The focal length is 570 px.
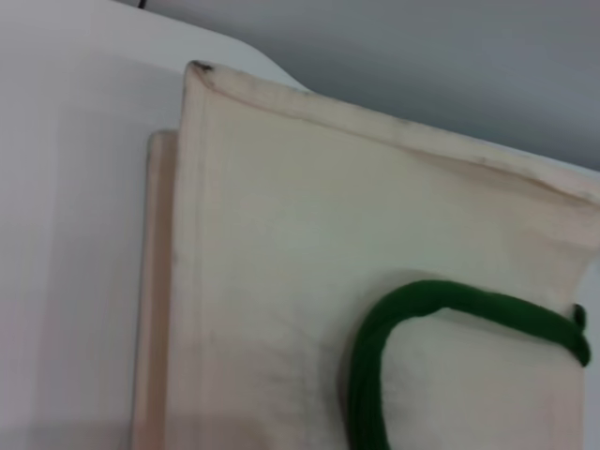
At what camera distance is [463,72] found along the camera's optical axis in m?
0.392

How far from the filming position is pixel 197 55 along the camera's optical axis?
0.322 metres

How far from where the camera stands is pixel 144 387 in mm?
227

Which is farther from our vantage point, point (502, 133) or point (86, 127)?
point (502, 133)

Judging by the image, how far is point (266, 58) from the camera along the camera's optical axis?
34.6cm

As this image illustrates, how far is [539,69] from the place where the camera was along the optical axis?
394 millimetres

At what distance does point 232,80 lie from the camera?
25.0 cm

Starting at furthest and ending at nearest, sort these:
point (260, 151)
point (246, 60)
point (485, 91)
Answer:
point (485, 91) → point (246, 60) → point (260, 151)

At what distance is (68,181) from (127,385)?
93 millimetres

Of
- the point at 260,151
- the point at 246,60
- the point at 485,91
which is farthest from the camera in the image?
the point at 485,91

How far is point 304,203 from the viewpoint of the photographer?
0.267 metres

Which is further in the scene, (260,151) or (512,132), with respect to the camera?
(512,132)

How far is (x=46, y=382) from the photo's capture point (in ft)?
0.707

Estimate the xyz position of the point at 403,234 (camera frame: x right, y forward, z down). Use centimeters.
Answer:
(5.6, 29.0, 0.4)

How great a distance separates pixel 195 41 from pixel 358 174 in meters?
0.126

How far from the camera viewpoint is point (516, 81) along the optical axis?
40.3cm

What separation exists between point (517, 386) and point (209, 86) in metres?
0.216

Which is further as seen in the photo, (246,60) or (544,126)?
(544,126)

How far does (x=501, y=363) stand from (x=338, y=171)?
0.133m

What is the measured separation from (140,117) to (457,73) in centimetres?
22.3

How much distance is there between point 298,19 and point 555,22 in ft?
0.518

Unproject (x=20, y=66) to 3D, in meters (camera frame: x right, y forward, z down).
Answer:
(-0.126, 0.266, -0.075)

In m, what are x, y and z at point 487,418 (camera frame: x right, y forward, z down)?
(0.096, 0.284, 0.094)
